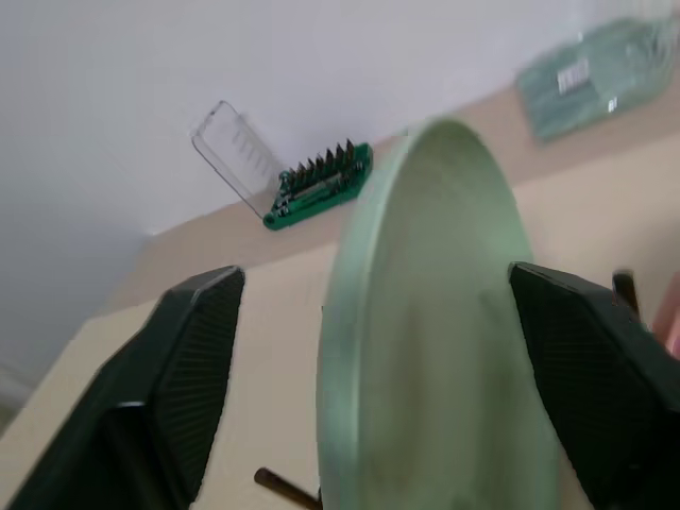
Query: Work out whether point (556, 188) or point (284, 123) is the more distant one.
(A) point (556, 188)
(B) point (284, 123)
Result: (B) point (284, 123)
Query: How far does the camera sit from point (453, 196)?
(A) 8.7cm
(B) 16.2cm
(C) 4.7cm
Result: (B) 16.2cm
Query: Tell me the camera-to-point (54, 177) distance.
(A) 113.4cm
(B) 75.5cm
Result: (B) 75.5cm
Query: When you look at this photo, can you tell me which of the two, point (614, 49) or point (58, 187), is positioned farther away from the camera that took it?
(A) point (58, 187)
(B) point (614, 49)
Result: (A) point (58, 187)
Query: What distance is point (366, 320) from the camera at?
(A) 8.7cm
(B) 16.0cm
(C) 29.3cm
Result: (A) 8.7cm
